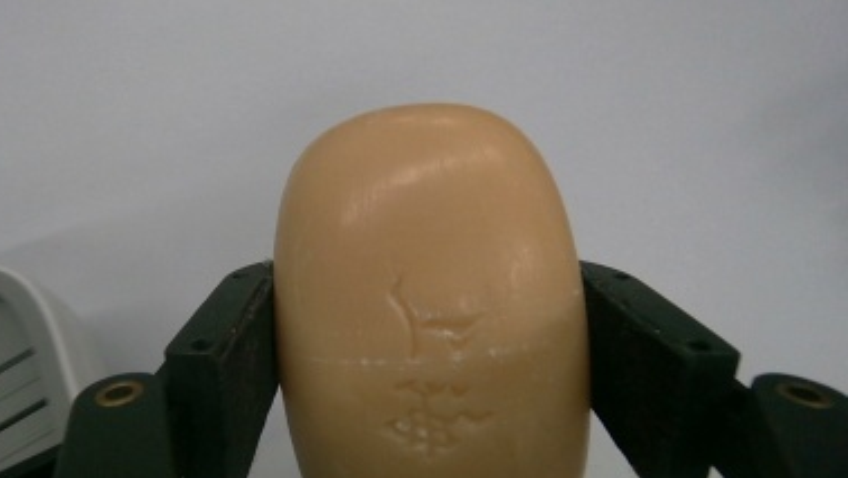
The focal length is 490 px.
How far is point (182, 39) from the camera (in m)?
0.25
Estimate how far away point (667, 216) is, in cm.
22.5
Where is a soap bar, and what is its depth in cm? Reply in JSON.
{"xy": [429, 295], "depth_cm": 7.6}
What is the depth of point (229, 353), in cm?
6.9
